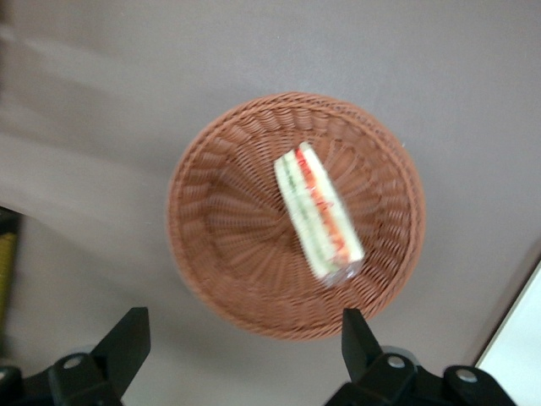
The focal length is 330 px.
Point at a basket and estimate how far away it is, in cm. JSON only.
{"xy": [221, 245], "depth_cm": 42.9}
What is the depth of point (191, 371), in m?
0.498
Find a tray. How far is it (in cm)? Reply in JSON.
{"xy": [524, 355], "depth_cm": 45.2}
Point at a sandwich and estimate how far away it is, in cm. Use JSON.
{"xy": [316, 211], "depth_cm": 32.5}
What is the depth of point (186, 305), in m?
0.470
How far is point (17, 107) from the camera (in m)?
0.416
